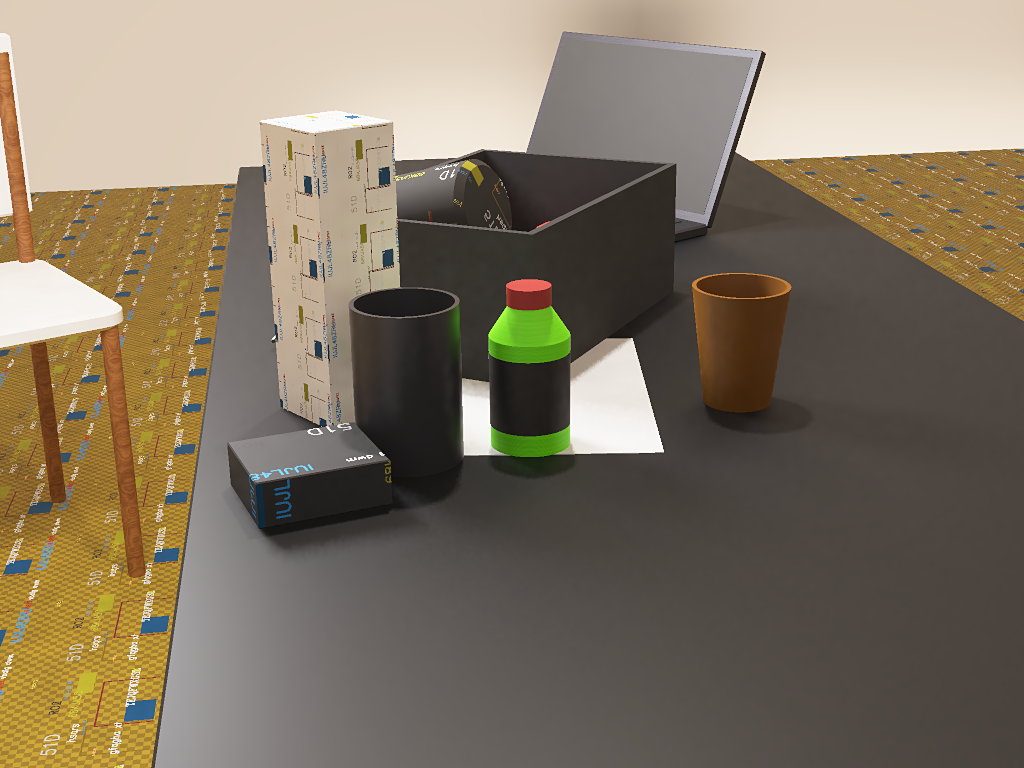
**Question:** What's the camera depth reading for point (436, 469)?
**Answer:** Approx. 0.930 m.

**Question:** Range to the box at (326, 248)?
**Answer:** Approx. 0.962 m.

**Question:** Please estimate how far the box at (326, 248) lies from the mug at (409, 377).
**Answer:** Approx. 0.121 m.

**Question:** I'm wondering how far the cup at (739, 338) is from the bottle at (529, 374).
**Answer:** Approx. 0.166 m.

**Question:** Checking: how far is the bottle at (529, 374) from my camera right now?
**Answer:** Approx. 0.936 m.

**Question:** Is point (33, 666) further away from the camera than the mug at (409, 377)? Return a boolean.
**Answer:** True

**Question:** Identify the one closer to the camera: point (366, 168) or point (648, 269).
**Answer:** Point (366, 168).

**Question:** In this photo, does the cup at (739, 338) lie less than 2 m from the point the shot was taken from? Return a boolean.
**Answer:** True

